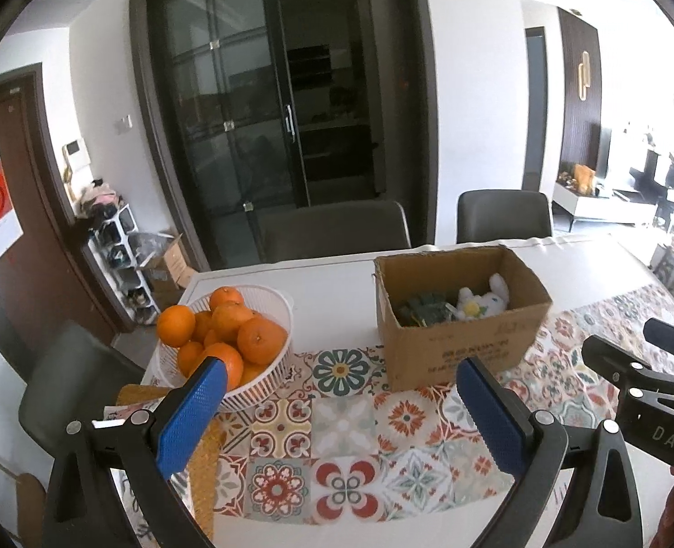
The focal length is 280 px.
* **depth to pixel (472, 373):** 0.095 m
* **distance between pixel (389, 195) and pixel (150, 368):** 1.615 m
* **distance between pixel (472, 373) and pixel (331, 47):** 2.426 m
